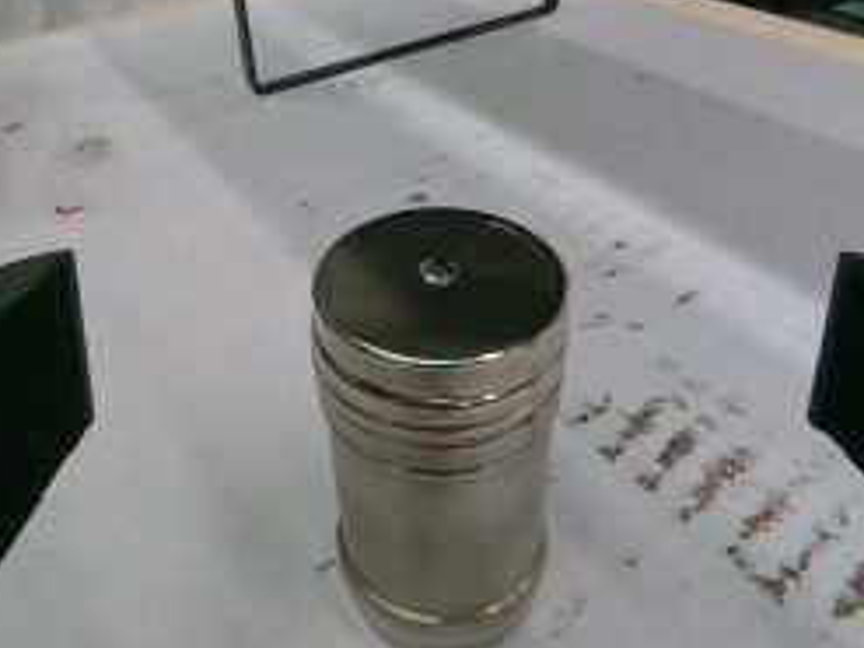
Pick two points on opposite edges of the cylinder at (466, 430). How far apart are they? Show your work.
True span ≈ 3.4 cm
Edge pixels: (330, 430), (550, 430)
Apparent span = 550 - 330 = 220 px
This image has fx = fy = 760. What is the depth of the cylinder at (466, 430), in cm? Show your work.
Distance = focal length × true span / apparent span = 760 × 3.4 / 220 = 11.7 cm
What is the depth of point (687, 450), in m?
0.18
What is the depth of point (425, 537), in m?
0.12
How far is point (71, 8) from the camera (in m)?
1.64
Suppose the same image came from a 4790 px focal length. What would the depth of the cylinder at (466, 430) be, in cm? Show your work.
Distance = focal length × true span / apparent span = 4790 × 3.4 / 220 = 74.0 cm
